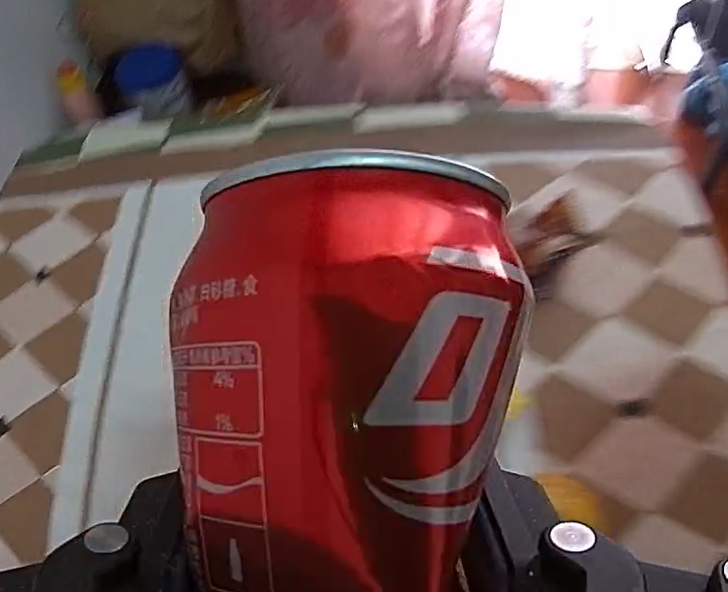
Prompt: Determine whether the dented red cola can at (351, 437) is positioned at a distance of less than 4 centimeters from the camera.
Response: nope

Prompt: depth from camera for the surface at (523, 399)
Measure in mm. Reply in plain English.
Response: The surface at (523, 399) sits 313 millimeters from the camera.

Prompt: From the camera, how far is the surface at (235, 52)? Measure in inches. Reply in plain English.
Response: The camera is separated from the surface at (235, 52) by 43 inches.

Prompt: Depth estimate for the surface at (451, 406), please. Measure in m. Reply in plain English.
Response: The range from the camera to the surface at (451, 406) is 0.08 meters.

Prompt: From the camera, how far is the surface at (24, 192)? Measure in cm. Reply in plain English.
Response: The surface at (24, 192) appears at a camera distance of 44 centimeters.

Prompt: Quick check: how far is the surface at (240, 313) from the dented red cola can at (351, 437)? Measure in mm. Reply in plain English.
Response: Taking depth into account, the surface at (240, 313) and the dented red cola can at (351, 437) are 22 millimeters apart.

